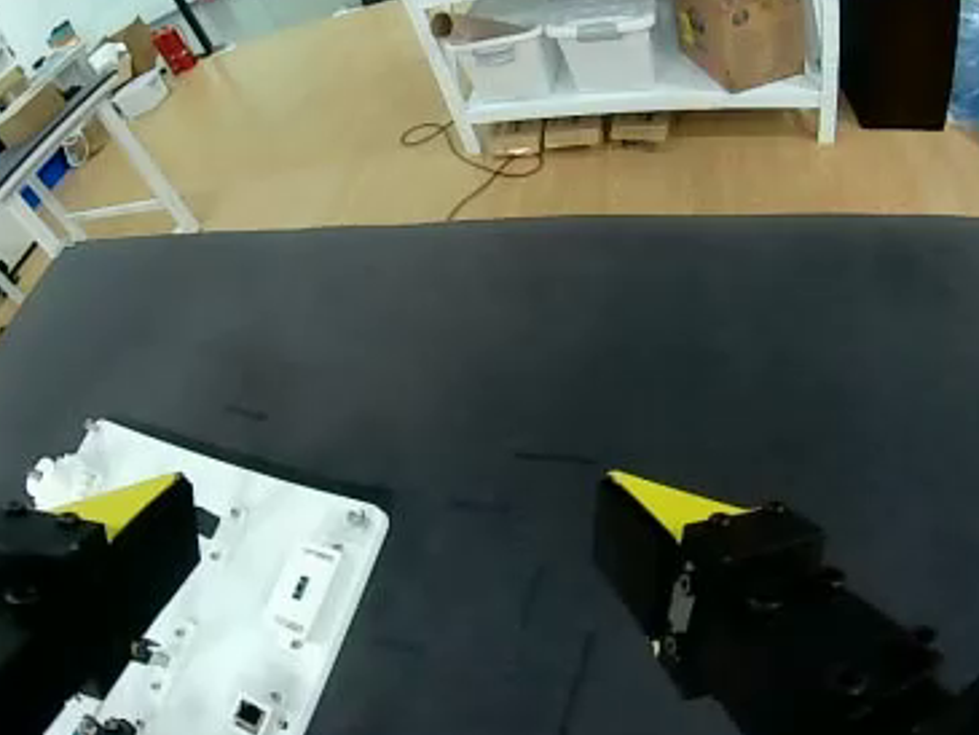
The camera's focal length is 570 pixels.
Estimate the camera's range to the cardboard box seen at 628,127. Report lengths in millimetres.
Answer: From the viewpoint of this photo, the cardboard box seen at 628,127 is 1473 mm away.
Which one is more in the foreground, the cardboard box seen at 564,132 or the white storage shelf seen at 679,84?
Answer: Depth-wise, of the cardboard box seen at 564,132 and the white storage shelf seen at 679,84, the nearer is the white storage shelf.
